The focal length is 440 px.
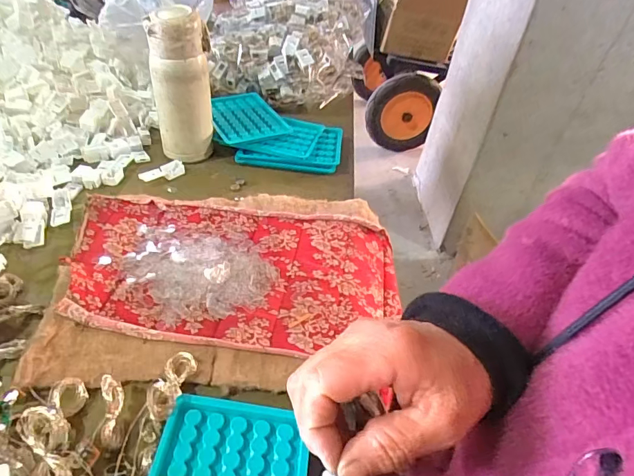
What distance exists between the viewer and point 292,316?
382 mm

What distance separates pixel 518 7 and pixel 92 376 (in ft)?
3.76

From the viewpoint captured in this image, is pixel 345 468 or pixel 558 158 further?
pixel 558 158

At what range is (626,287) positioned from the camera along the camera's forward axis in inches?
8.64

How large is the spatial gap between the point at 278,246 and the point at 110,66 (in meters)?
0.40

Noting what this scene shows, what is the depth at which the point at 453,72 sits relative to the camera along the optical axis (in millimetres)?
1406

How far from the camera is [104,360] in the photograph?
33.1 centimetres

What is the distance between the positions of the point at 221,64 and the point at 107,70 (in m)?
0.16

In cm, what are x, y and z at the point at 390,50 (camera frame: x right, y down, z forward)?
(27.7, -72.3, 170.5)

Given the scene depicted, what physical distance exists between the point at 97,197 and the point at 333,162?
0.28 m

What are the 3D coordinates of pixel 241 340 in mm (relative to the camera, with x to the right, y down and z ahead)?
(-63, 84, 355)

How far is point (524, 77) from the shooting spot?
42.95 inches

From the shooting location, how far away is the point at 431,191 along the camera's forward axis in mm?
1564

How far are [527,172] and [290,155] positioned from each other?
1.05 m

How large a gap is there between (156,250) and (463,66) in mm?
1185

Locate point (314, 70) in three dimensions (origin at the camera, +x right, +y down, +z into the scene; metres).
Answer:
(-0.005, -0.241, 0.627)

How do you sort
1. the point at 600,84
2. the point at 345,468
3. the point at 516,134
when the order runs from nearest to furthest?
the point at 345,468, the point at 600,84, the point at 516,134

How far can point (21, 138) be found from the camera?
1.693ft

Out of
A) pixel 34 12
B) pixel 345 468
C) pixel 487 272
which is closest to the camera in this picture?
pixel 345 468

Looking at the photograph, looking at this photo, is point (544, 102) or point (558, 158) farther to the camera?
point (558, 158)

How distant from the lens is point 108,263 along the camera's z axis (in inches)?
15.87

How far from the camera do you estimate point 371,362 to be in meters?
0.23
